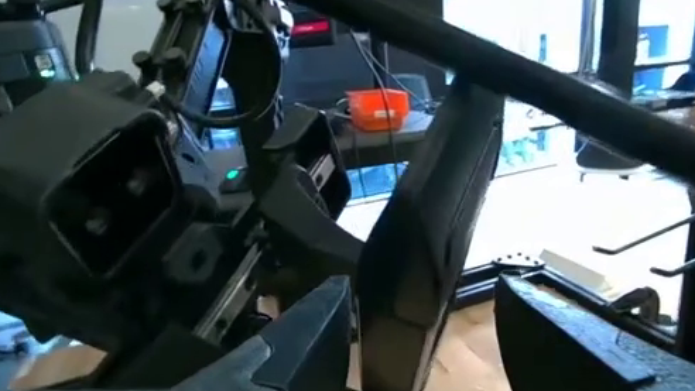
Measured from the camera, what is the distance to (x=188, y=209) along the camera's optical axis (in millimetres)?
178

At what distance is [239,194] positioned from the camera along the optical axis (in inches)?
7.68

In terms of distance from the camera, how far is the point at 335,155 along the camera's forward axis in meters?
0.22

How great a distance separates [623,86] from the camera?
170.9cm

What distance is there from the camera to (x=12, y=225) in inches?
5.41

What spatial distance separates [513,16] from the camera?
355.1 centimetres

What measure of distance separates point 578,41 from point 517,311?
4244 millimetres

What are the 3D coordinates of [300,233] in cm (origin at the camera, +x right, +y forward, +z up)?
(-1.7, 16.7, -1.4)

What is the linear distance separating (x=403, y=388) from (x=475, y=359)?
0.45m

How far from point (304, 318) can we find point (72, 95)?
0.375ft

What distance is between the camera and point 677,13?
366.1cm

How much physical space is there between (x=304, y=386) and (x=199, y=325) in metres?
0.11

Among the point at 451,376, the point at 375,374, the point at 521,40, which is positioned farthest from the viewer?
the point at 521,40

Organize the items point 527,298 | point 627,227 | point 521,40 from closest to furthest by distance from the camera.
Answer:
point 527,298
point 627,227
point 521,40

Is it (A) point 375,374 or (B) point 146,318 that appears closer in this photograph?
(A) point 375,374

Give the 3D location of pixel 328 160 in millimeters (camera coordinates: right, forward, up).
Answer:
(-8, 219, 16)

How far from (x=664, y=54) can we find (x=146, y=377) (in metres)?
4.76

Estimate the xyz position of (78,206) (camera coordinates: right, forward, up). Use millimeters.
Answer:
(-77, 136, -3)

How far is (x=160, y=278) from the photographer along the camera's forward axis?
0.16 meters

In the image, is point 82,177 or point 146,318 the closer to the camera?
point 82,177

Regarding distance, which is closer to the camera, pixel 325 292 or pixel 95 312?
pixel 325 292

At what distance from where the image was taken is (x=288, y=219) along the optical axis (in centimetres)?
16.9

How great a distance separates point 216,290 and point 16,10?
0.15m
